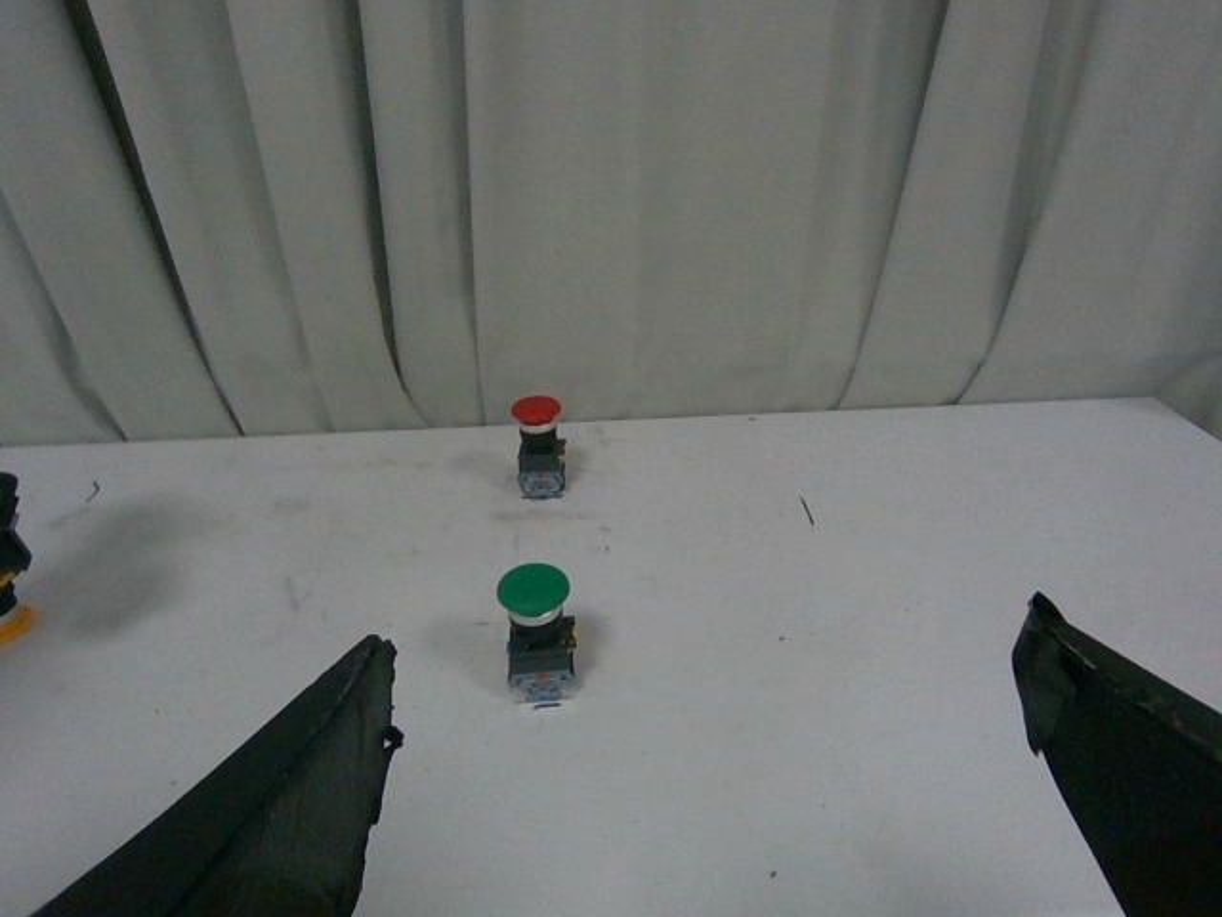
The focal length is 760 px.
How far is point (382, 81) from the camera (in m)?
0.529
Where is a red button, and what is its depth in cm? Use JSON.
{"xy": [541, 409], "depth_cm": 58.3}
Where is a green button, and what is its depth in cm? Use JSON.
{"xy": [531, 591], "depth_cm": 39.6}
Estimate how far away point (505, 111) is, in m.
0.545
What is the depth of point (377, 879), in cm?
34.3
